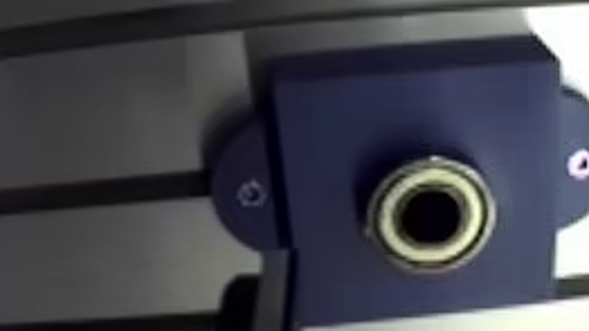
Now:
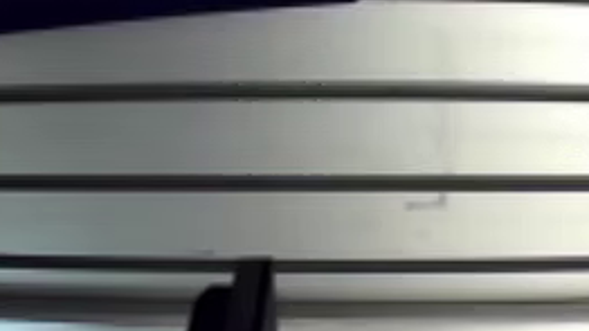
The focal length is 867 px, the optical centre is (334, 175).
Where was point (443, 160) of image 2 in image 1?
out of view
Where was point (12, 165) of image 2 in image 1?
out of view
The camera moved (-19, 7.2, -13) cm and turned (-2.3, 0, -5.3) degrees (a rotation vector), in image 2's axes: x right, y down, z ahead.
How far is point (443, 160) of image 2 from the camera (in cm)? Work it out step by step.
Same point in image 1: out of view, so can't triangulate
Depth by eye ≈ 42.7 cm
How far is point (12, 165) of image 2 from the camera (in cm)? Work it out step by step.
Same point in image 1: out of view, so can't triangulate
Depth by eye ≈ 42.8 cm
